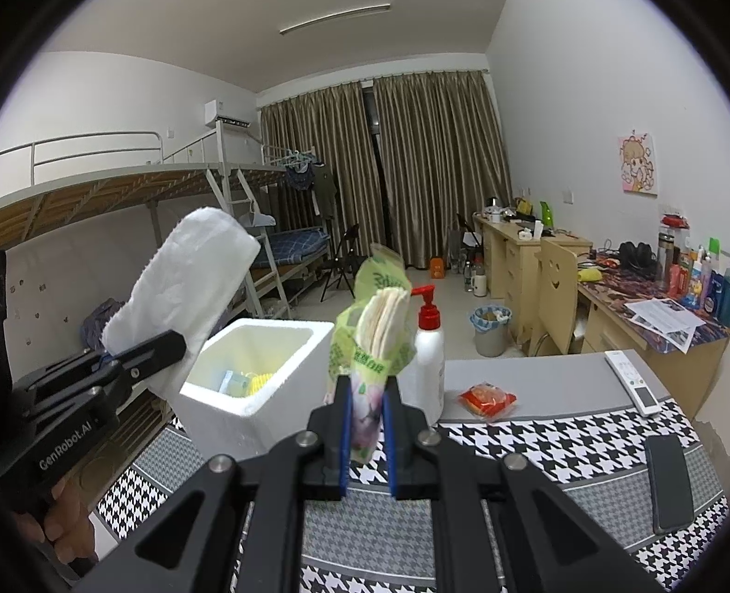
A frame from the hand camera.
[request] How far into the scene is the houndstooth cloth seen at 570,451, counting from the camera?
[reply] 10.3 inches
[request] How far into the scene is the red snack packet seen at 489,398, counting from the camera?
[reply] 14.6 inches
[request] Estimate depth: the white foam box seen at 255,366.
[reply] 16.2 inches
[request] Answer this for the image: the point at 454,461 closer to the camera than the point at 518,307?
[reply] yep
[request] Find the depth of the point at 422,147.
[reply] 130.1 inches
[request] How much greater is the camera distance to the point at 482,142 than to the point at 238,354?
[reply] 106.8 inches
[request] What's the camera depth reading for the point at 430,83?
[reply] 115.7 inches
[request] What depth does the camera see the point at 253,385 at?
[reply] 14.8 inches
